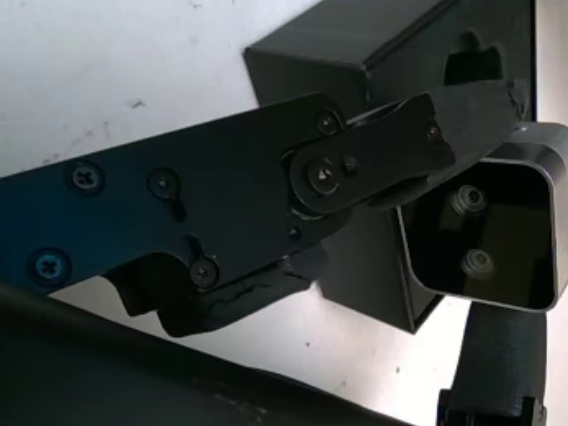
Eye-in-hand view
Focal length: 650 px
**Question:** need distance point column 267, row 366 to the box near column 413, row 25
**Answer:** 114 millimeters

**Question:** Does point column 267, row 366 fall at a range of less than 110 millimeters from the camera?
**Answer:** No

**Question:** what is distance of the box near column 413, row 25 to the camera
**Answer:** 153 millimeters

**Question:** Point column 403, row 30 is how far from the camera?
**Answer:** 151 millimeters

**Question:** Compute the depth of point column 238, row 199 in camera coordinates.
**Answer:** 87 millimeters

**Question:** I'd like the distance from the camera to point column 434, row 333.
**Answer:** 295 millimeters

